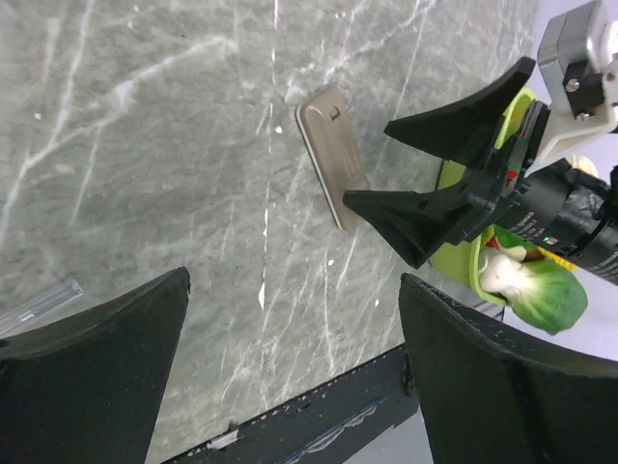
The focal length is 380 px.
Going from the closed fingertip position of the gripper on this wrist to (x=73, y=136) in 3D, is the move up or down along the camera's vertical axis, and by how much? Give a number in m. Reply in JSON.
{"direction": "up", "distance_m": 0.072}

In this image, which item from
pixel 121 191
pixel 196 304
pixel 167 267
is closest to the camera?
pixel 121 191

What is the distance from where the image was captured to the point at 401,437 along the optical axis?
1.803 feet

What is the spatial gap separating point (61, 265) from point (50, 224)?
2.4 centimetres

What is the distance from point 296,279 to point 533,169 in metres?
0.210

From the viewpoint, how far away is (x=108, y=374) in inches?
3.54

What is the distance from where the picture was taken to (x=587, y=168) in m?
0.601

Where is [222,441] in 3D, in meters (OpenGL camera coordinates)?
(-0.073, -0.176, -0.320)

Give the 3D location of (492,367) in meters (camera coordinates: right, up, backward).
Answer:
(0.036, -0.026, -0.072)

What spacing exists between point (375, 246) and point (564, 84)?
0.865 ft

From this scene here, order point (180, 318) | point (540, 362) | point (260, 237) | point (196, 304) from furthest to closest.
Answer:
point (260, 237), point (196, 304), point (180, 318), point (540, 362)

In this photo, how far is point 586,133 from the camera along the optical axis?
19.5 cm

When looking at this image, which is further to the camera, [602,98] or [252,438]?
[252,438]

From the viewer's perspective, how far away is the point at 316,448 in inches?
16.01

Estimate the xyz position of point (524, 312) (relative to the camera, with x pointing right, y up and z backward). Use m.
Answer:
(0.303, -0.109, -0.523)

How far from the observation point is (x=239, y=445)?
0.335 metres

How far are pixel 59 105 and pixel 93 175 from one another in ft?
0.131

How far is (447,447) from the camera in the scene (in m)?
0.095

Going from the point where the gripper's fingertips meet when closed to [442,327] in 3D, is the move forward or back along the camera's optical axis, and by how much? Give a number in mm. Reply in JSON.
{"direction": "back", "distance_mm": 51}

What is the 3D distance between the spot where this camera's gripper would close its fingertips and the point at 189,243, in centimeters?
14.4

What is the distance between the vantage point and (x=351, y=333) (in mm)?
426

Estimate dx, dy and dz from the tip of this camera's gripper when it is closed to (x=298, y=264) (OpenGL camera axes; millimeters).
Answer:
(-2, -10, -202)

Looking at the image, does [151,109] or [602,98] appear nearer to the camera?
[602,98]

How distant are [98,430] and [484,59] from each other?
2.089 feet

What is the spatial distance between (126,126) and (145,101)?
0.019 meters

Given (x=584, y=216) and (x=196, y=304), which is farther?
(x=196, y=304)

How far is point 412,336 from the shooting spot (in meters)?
0.126
